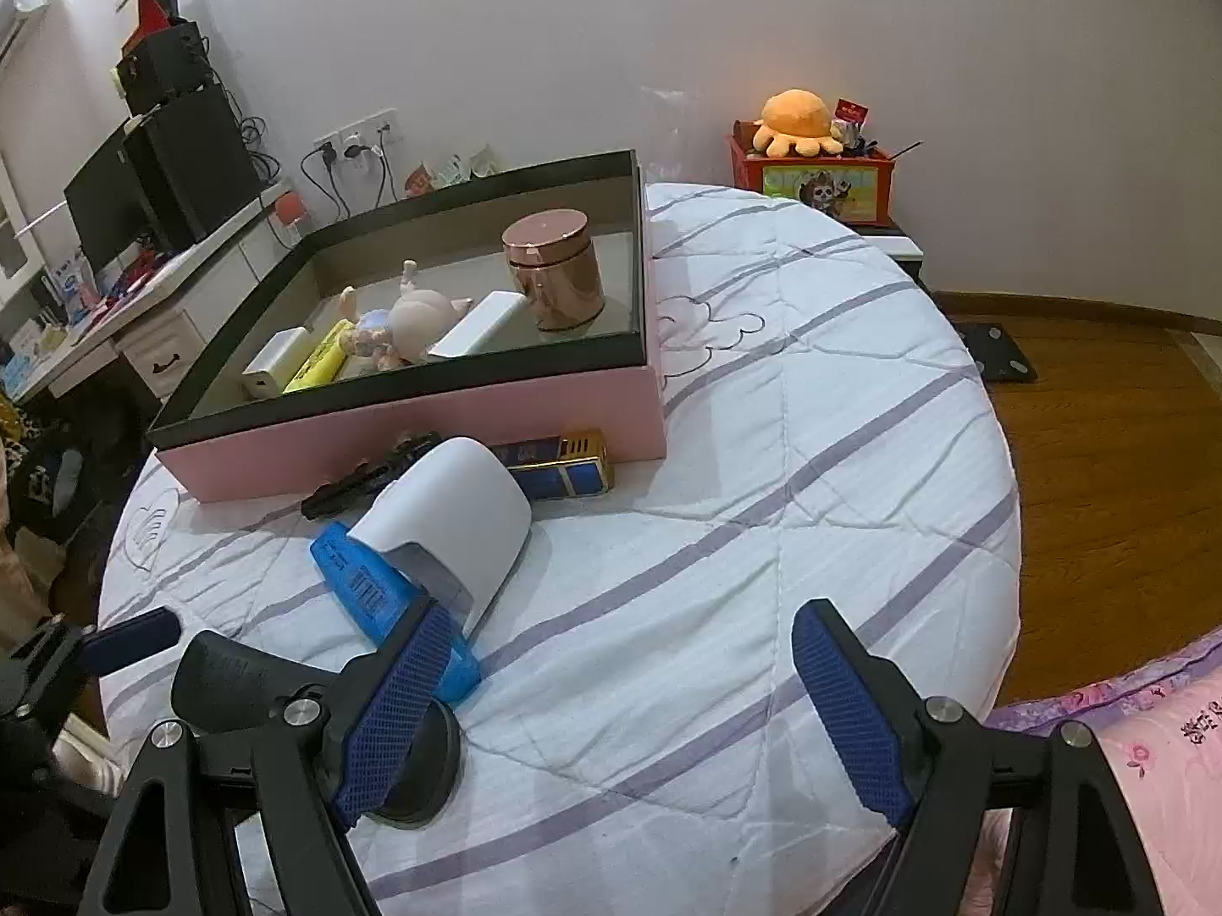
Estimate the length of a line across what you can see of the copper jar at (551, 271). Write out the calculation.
Physical size: about 4.2 cm
Edges: (515, 280), (597, 261)
Size in the image = sqrt((597 - 515)^2 + (280 - 261)^2) = 84 px
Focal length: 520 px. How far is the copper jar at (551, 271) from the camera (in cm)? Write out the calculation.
Distance from the camera = focal length * physical size / size in the image = 520 * 4.2 / 84 = 26.0 cm
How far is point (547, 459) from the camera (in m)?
0.193
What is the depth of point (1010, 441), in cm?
100.1
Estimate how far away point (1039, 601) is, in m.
0.752
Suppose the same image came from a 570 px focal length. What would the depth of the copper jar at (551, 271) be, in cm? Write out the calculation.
Distance from the camera = focal length * physical size / size in the image = 570 * 4.2 / 84 = 28.5 cm
